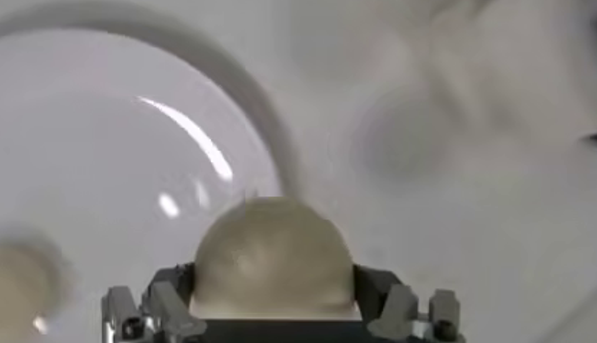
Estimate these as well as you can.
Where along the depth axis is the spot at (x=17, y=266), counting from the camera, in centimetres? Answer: 35.0cm or so.
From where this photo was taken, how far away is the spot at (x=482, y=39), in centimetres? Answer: Looks like 20.9cm.
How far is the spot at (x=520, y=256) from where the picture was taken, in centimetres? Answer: 47.9cm from the camera.
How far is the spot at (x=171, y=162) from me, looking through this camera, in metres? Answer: Depth: 0.365m.
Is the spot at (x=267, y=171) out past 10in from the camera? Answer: Yes
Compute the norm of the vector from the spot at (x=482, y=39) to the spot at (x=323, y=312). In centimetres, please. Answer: Roughly 14.0cm in a straight line.
